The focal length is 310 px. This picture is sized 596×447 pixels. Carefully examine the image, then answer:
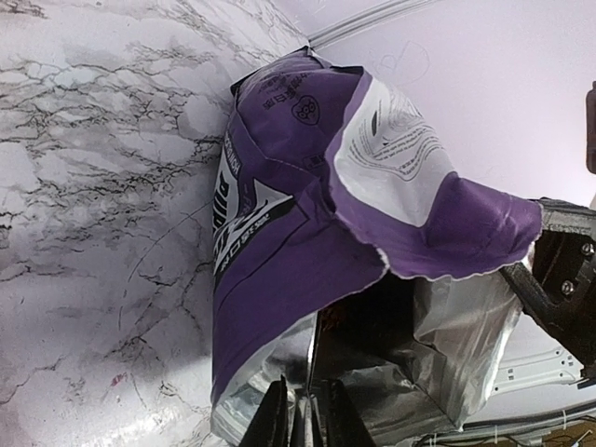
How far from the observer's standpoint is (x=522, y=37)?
502 mm

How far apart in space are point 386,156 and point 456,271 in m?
0.069

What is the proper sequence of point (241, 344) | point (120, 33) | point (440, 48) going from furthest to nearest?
point (440, 48)
point (120, 33)
point (241, 344)

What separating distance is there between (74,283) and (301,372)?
5.07 inches

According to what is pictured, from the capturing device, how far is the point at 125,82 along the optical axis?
0.626 feet

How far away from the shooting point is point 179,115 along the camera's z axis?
9.36 inches

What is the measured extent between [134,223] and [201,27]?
0.819ft

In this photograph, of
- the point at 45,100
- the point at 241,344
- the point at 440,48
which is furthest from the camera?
the point at 440,48

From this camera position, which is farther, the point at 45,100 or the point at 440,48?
the point at 440,48

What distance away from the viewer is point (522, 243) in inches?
3.97

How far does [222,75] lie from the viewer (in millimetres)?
308

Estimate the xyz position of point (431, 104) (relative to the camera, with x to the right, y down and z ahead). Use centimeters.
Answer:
(27.7, -27.2, 60.9)

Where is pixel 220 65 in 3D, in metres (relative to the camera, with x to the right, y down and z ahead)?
(-0.093, -0.183, 0.309)

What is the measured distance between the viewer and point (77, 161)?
0.151 m

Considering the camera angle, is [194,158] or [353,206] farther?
[194,158]

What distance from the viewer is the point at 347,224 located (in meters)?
0.093

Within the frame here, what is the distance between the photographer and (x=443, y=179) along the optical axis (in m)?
0.118

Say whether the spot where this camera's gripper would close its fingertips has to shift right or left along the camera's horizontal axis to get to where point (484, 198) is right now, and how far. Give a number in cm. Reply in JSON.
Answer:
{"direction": "right", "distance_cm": 6.8}

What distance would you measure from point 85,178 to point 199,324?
12.4cm

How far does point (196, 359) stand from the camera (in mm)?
193

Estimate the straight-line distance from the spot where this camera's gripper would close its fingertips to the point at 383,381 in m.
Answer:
0.115

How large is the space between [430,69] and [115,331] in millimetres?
731

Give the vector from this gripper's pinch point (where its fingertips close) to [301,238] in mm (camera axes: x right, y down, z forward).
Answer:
(-2, -50, 16)

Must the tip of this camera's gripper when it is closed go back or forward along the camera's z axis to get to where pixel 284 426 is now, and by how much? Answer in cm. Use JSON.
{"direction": "back", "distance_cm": 2.7}

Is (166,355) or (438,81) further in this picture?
(438,81)

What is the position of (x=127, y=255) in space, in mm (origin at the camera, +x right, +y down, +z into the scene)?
(-107, 16, 170)
